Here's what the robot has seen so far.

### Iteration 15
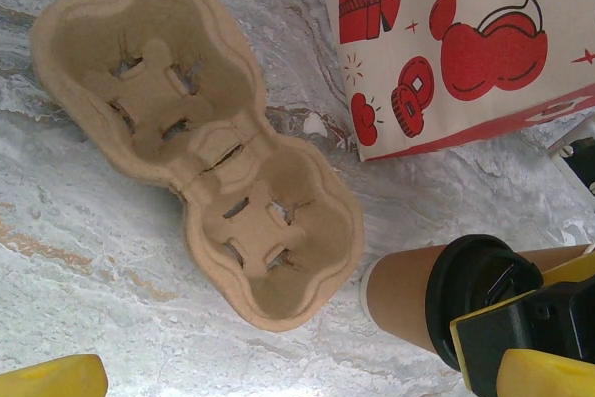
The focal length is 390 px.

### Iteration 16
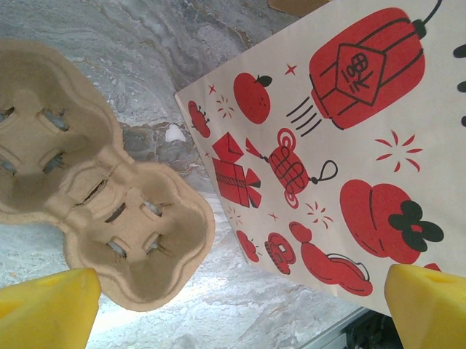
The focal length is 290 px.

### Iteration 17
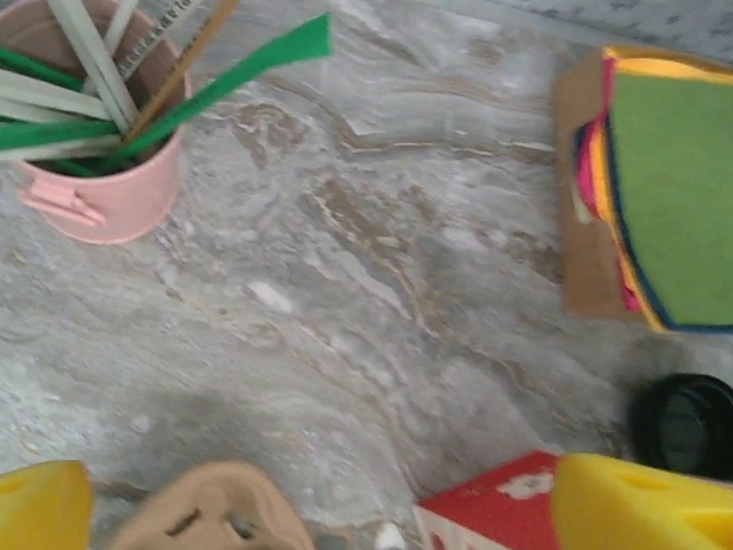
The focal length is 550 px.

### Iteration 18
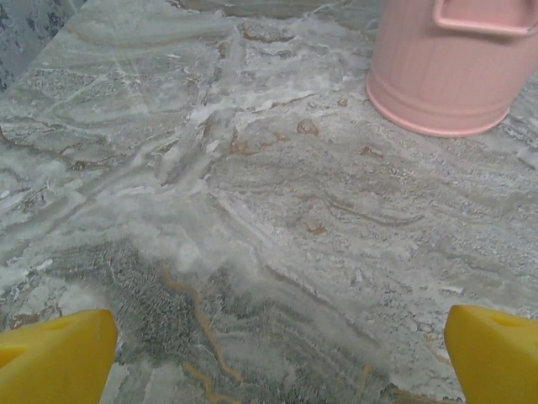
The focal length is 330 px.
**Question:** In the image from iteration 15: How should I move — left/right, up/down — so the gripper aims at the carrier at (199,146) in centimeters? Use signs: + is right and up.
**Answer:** [-5.4, 1.9]

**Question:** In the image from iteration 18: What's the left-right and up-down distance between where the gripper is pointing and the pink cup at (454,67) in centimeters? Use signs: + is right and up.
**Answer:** [8.8, 6.2]

